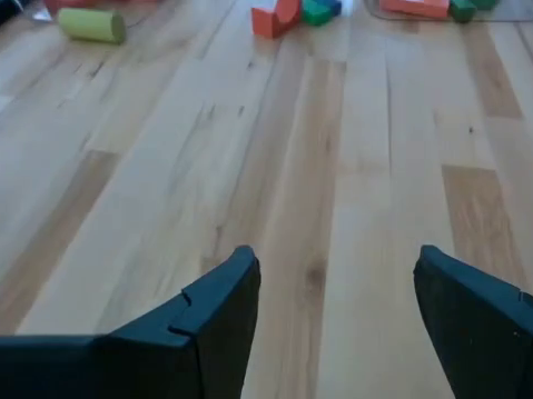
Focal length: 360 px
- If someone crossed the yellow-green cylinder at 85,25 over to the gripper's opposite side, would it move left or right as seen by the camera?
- Right
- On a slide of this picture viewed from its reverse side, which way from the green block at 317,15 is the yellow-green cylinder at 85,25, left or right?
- Right
